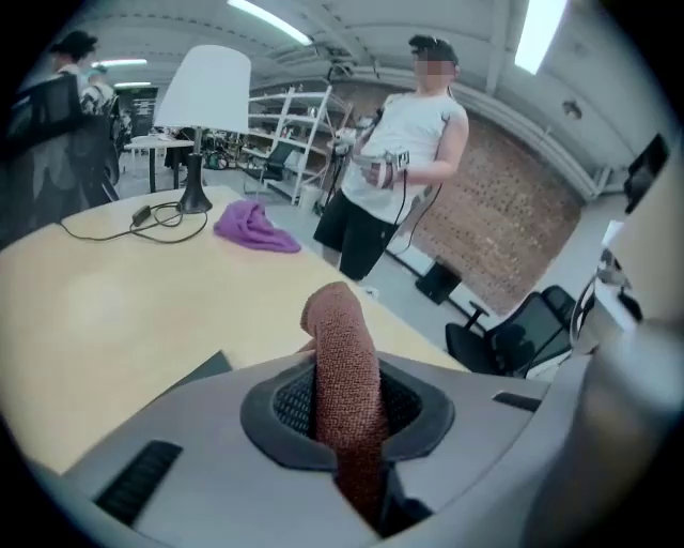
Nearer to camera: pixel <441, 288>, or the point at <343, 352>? the point at <343, 352>
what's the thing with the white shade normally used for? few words Lighting a room or desk
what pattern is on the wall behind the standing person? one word Brick
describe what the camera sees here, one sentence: A fisheye wrist view over a light wooden table with a lamp and a crumpled purple cloth, with a person in a white sleeveless top standing behind it in a workshop-like room.
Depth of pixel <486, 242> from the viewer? 185 centimeters
